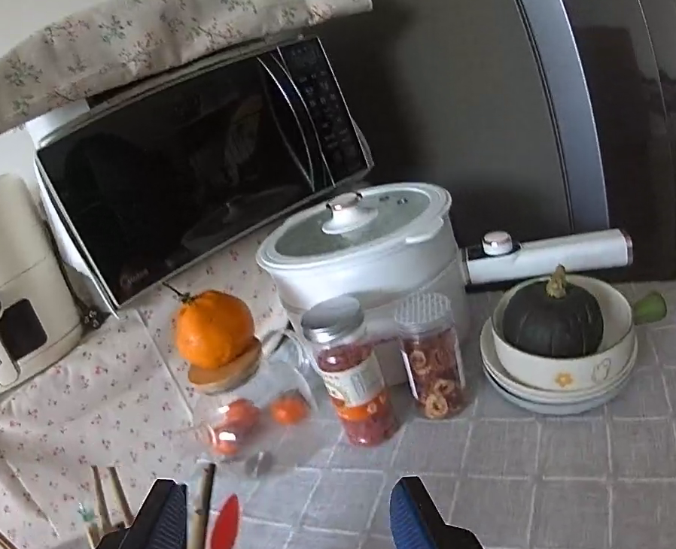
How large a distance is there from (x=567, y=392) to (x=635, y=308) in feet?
0.408

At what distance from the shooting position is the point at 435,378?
43.9cm

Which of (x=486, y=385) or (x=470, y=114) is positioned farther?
(x=470, y=114)

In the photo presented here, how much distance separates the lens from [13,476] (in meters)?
0.510

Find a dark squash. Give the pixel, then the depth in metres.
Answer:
(555,323), 0.381 metres

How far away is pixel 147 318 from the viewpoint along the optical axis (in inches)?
24.38

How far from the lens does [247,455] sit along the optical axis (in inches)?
19.31

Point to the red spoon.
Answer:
(222, 541)

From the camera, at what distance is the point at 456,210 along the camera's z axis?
0.862 metres

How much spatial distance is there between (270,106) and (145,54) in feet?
0.658

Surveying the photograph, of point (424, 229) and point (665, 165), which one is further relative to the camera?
point (665, 165)

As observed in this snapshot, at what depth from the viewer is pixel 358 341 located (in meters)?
0.412

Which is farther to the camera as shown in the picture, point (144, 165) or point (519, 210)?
point (519, 210)

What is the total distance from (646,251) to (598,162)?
27.7 centimetres

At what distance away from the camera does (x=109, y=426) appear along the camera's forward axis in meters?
0.604

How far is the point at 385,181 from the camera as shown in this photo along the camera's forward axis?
0.960 metres

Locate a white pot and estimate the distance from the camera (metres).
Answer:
(363,248), 0.444 metres

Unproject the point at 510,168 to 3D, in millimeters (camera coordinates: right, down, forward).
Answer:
(286, -185, 727)

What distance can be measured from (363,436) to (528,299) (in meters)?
0.211

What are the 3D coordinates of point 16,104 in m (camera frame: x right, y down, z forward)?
(-0.344, -0.212, 0.405)
